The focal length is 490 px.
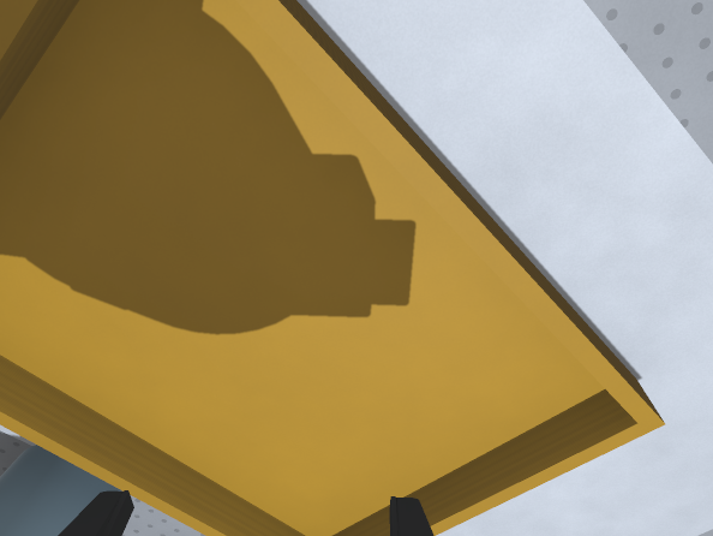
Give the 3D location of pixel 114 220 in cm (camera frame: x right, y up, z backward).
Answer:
(-8.6, 1.7, -17.4)

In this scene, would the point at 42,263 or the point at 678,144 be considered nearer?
the point at 678,144

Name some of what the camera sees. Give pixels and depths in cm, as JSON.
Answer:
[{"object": "tray", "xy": [237, 266], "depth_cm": 18.3}]

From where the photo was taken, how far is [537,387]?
0.691 ft

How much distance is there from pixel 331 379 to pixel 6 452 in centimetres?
17.6

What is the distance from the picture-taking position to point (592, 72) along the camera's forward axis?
14.6 cm

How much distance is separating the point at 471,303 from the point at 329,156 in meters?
0.079

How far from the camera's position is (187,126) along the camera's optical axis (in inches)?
6.12

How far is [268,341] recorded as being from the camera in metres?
0.202

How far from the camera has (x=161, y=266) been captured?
184 millimetres

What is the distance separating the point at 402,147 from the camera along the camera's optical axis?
0.135 meters

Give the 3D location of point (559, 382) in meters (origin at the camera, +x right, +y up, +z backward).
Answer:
(0.087, -0.049, -0.209)

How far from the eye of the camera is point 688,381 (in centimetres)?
21.0

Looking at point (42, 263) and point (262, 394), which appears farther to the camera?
point (262, 394)

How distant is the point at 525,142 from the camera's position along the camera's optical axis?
0.158 m

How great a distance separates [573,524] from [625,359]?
11.8 centimetres

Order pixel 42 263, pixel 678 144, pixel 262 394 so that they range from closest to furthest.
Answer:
pixel 678 144 < pixel 42 263 < pixel 262 394

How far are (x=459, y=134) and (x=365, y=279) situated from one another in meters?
0.063
